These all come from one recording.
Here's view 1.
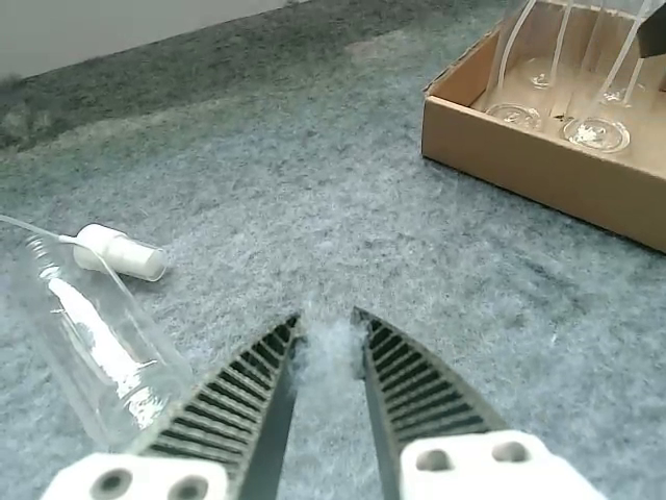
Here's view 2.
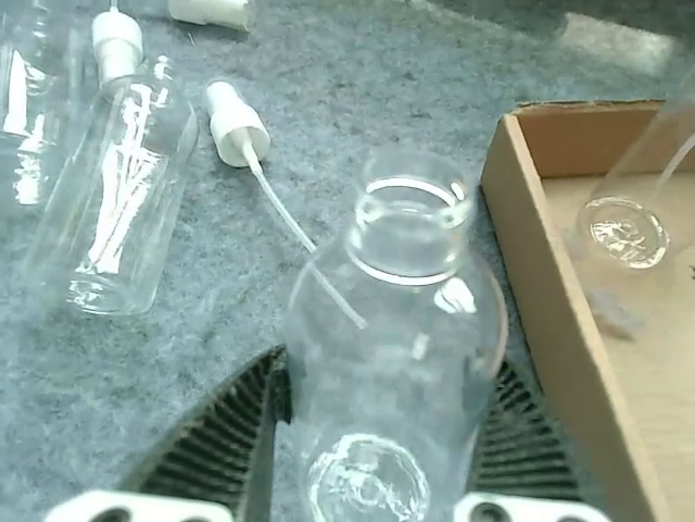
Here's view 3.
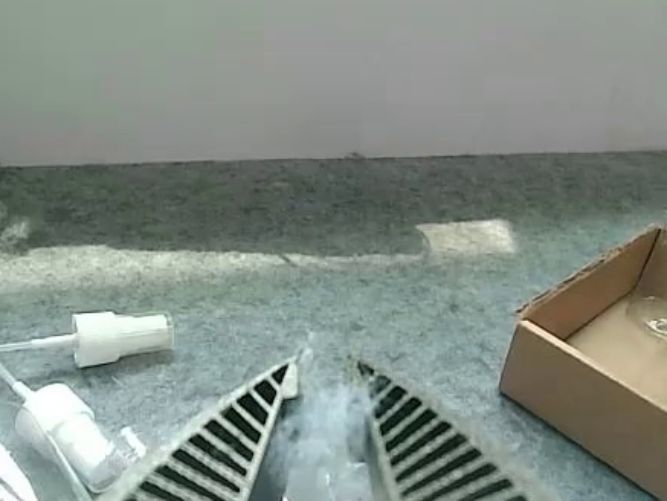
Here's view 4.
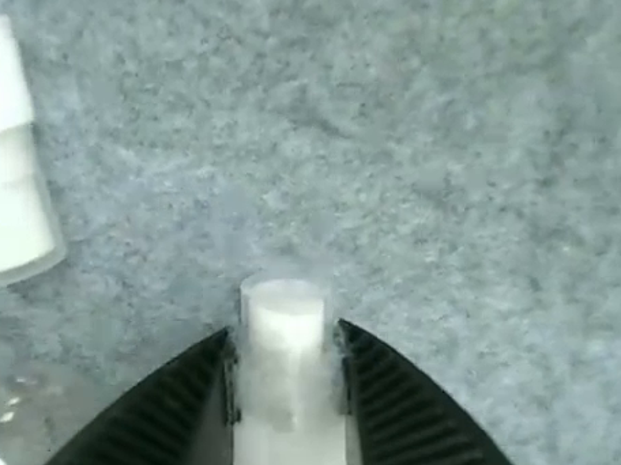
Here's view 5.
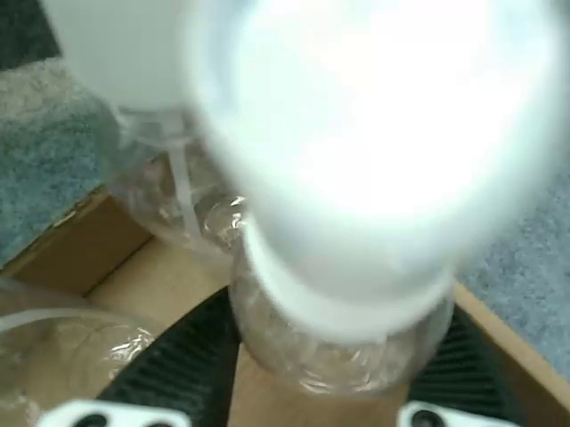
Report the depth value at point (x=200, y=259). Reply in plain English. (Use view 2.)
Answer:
The range from the camera to point (x=200, y=259) is 19.6 cm.
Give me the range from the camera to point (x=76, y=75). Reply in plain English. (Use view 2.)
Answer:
The depth of point (x=76, y=75) is 24.3 cm.
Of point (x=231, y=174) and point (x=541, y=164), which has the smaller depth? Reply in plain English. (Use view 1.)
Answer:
Of point (x=231, y=174) and point (x=541, y=164), nearest the camera position is point (x=541, y=164).
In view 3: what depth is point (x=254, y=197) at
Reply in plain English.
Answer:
Point (x=254, y=197) appears at a camera distance of 43.8 cm.
